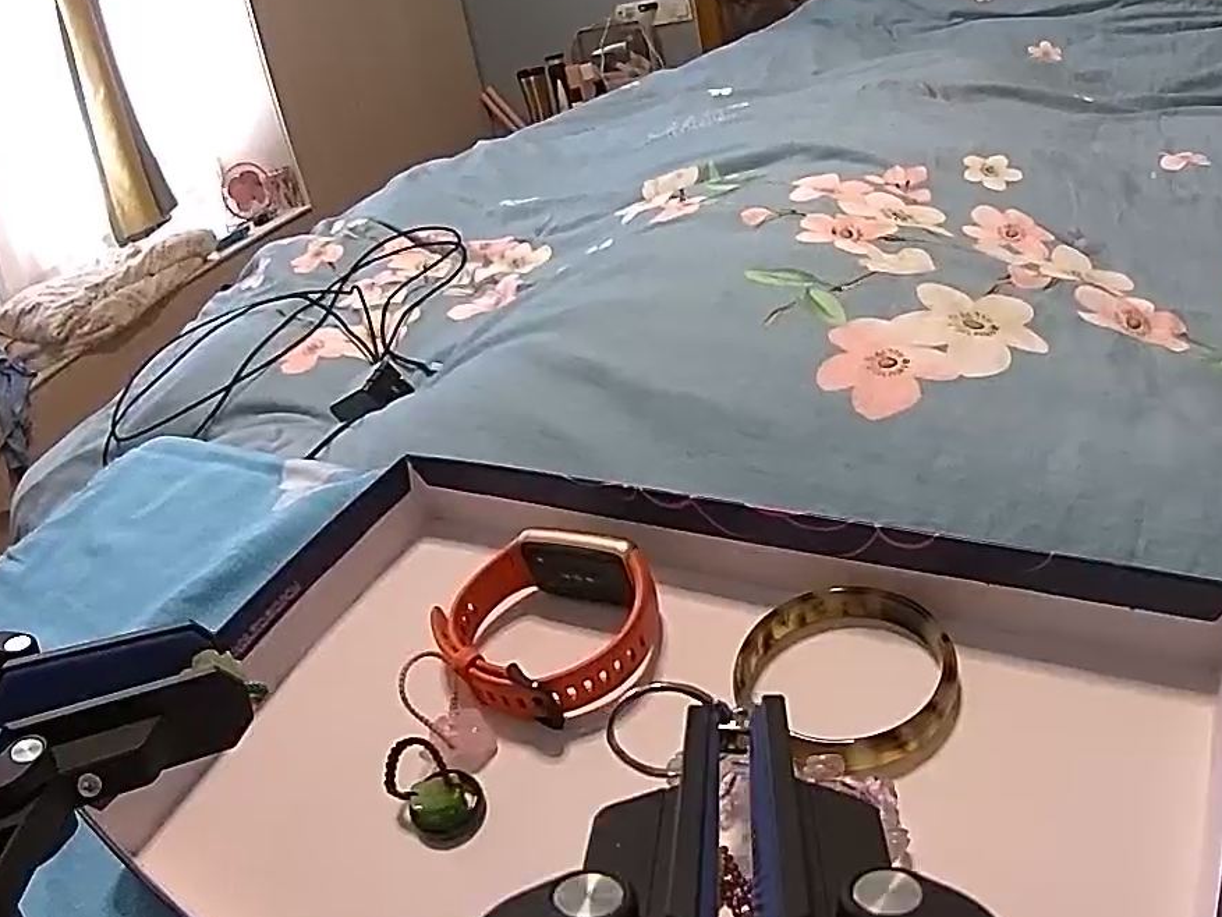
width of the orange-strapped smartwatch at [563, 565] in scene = 6.6 cm
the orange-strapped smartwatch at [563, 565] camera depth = 27.3 cm
